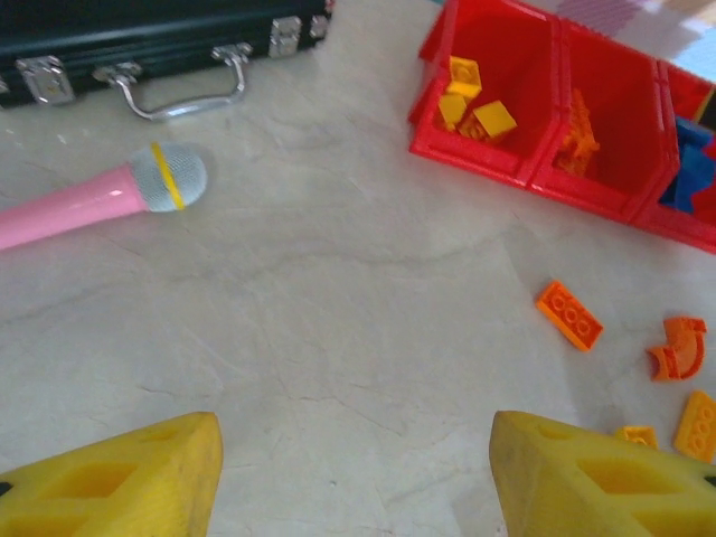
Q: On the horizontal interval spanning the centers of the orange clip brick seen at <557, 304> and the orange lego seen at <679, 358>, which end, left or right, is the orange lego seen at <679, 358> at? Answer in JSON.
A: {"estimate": "right"}
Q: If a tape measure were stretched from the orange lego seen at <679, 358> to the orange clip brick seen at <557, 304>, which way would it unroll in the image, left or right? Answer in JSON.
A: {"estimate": "left"}
